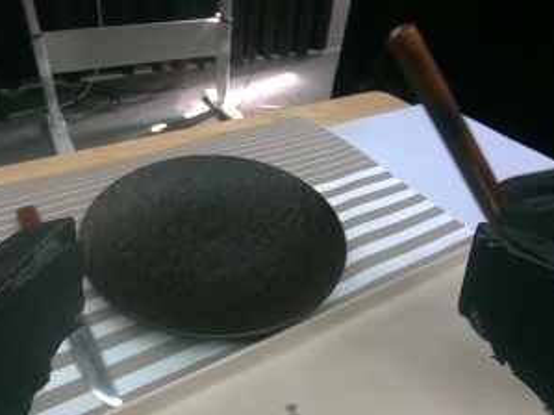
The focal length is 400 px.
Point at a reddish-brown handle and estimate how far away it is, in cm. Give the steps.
Location: (406, 45)
Edges: (398, 29), (498, 215)
Span in the image = √((498 - 398)² + (215 - 29)²) = 211 px
Physical span ≈ 8.3 cm
Distance = focal length × physical span / span in the image = 400 × 8.3 / 211 = 15.7 cm
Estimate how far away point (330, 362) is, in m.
0.259
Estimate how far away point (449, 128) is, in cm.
15.1
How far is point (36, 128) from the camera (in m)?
1.715
